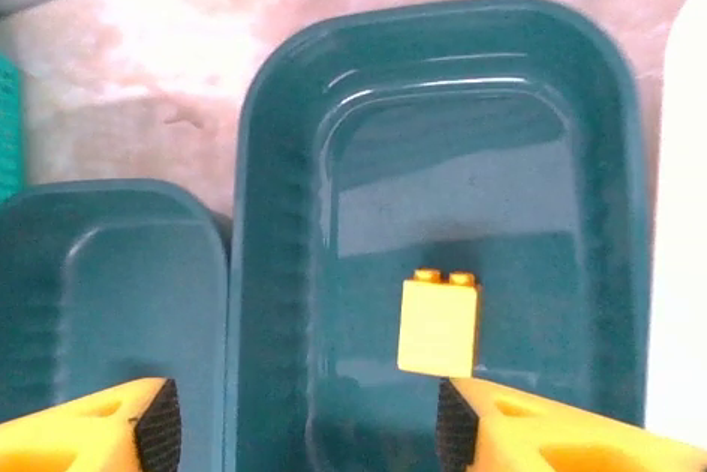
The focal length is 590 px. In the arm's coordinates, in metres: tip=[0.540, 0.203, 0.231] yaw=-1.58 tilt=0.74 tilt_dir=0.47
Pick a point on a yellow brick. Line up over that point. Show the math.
Yellow brick: pixel (439, 325)
Going straight down, the gripper lands at: (467, 337)
Offset right in the picture ≈ -0.012 m
Offset up in the picture ≈ 0.005 m
Picture right, in the arm's axes = (cos(yaw), sin(yaw)) = (cos(-1.58), sin(-1.58)) = (-0.009, -1.000)
Picture up, in the arm's axes = (-sin(yaw), cos(yaw)) = (1.000, -0.009)
Move = offset right × picture right + offset up × picture up = -0.012 × (-0.009, -1.000) + 0.005 × (1.000, -0.009) = (0.005, 0.012) m
Goal = tip + move = (0.540, 0.203) + (0.005, 0.012) = (0.545, 0.215) m
Distance to move = √(0.005² + 0.012²) = 0.013 m
Already lined up (within 0.02 m)? 0.013 < 0.02, so yes
